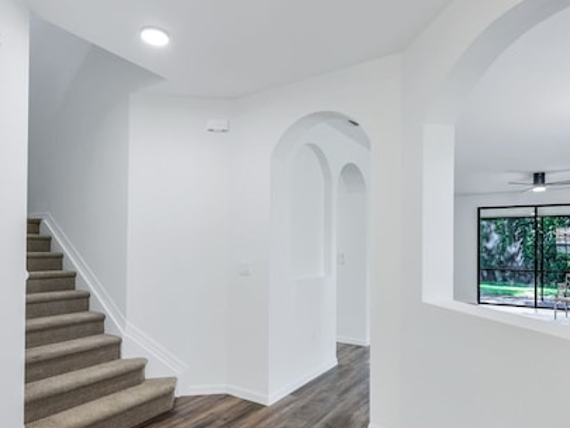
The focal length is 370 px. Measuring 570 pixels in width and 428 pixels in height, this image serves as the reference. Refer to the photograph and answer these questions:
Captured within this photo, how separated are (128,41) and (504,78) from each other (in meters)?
2.97

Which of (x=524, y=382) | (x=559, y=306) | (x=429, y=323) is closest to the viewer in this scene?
(x=524, y=382)

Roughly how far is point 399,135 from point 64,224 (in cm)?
360

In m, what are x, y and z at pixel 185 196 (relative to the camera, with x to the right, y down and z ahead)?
(-0.90, -0.15, 3.39)

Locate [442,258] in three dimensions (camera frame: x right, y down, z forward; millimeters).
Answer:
(1013, 291, 2323)

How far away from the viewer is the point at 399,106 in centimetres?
262

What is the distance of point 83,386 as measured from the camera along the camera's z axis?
8.43ft

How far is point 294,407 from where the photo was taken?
2.98m

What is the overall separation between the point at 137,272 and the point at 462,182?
714 centimetres

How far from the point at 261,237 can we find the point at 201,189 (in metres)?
0.72

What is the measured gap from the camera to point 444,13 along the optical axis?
2172 millimetres

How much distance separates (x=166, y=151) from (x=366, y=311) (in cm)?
331

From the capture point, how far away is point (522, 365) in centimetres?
150

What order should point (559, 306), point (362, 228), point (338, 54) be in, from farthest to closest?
point (559, 306) > point (362, 228) > point (338, 54)

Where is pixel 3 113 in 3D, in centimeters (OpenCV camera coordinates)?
(-144, -50, 196)

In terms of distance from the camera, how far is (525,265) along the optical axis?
8555 mm

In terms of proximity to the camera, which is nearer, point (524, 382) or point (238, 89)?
point (524, 382)

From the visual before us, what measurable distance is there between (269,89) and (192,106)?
0.74 m

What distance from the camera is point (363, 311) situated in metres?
4.96

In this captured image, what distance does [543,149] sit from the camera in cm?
535

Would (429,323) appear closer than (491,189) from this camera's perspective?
Yes

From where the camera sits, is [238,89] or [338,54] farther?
[238,89]

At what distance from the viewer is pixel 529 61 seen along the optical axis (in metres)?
2.91
